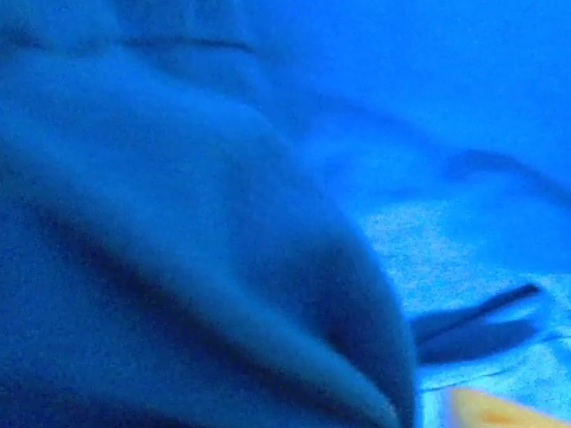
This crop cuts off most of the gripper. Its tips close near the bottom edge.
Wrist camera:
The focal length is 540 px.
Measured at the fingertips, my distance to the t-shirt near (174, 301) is 4.1 cm.
